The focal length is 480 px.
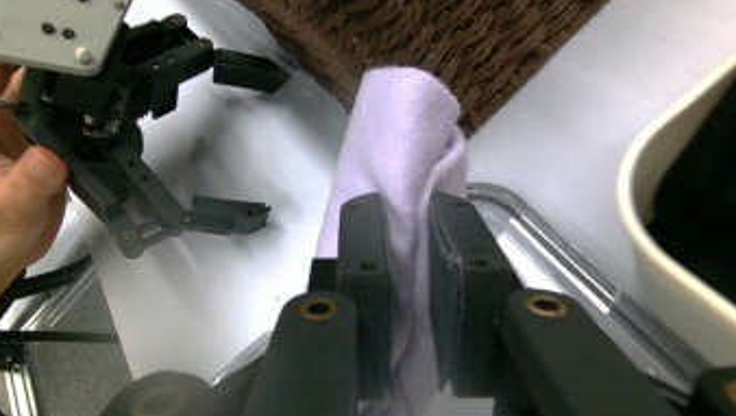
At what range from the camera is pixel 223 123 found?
1.024 ft

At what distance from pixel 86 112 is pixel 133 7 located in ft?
0.906

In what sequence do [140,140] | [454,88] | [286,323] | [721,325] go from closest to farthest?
[286,323] → [721,325] → [454,88] → [140,140]

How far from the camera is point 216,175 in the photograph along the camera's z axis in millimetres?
295

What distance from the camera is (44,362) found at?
135.2 cm

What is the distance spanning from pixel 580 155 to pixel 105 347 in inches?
54.37

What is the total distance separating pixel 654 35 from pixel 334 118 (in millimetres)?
160

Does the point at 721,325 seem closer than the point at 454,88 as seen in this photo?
Yes

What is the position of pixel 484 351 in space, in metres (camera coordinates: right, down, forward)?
(0.018, 0.023, 0.075)

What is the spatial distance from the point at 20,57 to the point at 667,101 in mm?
258

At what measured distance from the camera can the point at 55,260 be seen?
1.434m

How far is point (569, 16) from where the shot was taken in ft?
0.701

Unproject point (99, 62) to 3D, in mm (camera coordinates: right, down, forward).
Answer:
(-109, -59, 189)

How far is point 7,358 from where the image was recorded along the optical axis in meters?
1.351

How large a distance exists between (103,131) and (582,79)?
0.229 m

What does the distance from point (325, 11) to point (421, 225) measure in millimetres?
80

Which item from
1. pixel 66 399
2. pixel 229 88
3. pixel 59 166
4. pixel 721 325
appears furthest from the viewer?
pixel 66 399

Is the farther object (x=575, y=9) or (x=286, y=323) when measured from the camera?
(x=575, y=9)

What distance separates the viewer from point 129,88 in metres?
0.244

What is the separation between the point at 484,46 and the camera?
0.639 ft

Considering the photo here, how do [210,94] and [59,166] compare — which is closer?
[59,166]

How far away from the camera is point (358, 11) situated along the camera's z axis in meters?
0.150

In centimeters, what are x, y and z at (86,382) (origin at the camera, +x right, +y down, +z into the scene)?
(-75.3, 46.5, 124.6)
